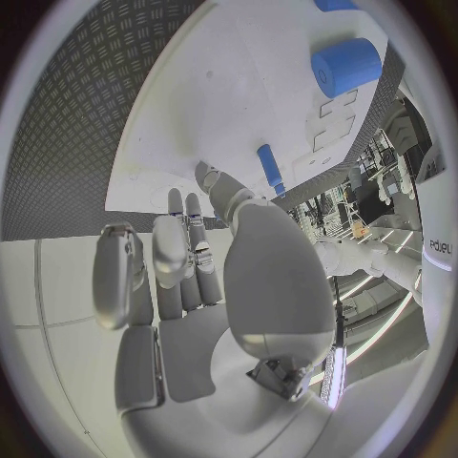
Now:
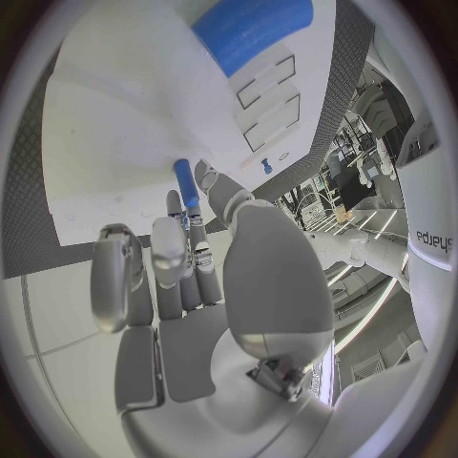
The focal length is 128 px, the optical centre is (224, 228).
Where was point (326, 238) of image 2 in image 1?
[351, 244]
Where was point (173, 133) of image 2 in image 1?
[268, 119]
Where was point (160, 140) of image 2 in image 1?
[257, 121]
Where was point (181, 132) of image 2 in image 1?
[273, 120]
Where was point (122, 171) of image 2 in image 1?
[214, 137]
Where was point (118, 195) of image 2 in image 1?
[195, 162]
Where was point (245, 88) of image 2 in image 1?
[326, 104]
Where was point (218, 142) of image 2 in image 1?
[291, 138]
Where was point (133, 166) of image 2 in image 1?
[224, 136]
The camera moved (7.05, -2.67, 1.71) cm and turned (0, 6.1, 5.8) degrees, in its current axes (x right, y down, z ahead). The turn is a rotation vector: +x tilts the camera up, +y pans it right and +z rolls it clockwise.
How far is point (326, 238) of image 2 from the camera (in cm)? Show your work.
In image 1: (351, 244)
Lens distortion: too large to triangulate
Depth by eye ≈ 35.2 cm
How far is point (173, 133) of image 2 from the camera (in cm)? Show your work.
In image 1: (268, 119)
Lens distortion: too large to triangulate
Depth by eye ≈ 9.8 cm
